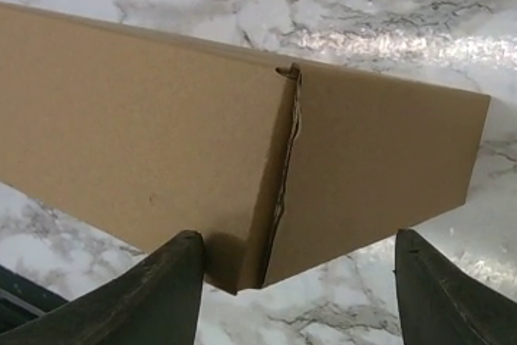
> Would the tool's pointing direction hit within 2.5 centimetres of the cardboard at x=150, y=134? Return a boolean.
false
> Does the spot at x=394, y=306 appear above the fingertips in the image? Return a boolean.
false
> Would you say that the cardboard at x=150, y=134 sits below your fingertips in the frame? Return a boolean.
false
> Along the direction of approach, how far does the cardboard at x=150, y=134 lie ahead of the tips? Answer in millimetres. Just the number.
30
